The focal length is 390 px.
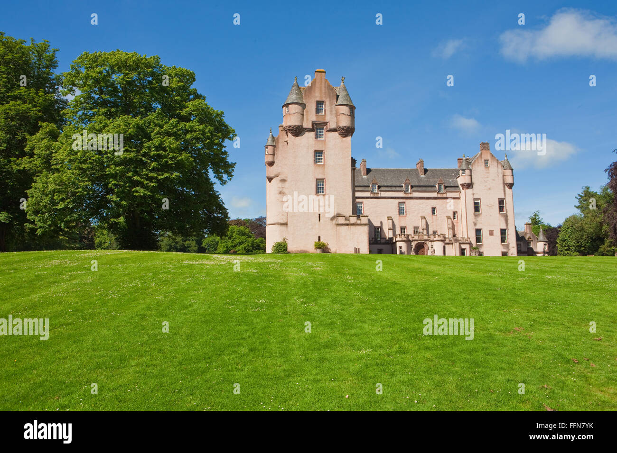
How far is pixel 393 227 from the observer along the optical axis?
6856cm

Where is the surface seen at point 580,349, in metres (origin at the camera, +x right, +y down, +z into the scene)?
(11.11, 5.04, 16.03)

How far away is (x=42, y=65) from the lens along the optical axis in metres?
43.4

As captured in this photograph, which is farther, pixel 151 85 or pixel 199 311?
pixel 151 85

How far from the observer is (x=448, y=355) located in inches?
612

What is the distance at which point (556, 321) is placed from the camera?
19.0 meters

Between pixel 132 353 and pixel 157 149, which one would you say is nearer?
pixel 132 353

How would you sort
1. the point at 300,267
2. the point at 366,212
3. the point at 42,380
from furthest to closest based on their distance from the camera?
1. the point at 366,212
2. the point at 300,267
3. the point at 42,380

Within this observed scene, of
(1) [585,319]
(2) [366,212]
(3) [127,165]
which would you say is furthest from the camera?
(2) [366,212]

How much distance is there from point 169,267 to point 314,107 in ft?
100

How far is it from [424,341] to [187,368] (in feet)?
31.6

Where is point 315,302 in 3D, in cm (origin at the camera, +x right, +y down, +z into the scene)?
(37, 407, 2112)

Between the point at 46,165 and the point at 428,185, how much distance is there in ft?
189

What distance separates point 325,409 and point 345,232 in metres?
36.0

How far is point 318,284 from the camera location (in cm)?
2431

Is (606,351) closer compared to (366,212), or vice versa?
(606,351)

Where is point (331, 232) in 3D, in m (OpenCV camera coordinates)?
(2.75, 0.78, 47.91)

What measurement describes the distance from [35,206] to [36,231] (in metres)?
5.60

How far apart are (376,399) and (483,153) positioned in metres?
62.6

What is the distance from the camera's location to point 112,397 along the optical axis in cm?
1252

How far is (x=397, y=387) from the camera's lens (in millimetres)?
13312

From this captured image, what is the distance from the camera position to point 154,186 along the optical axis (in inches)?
1383
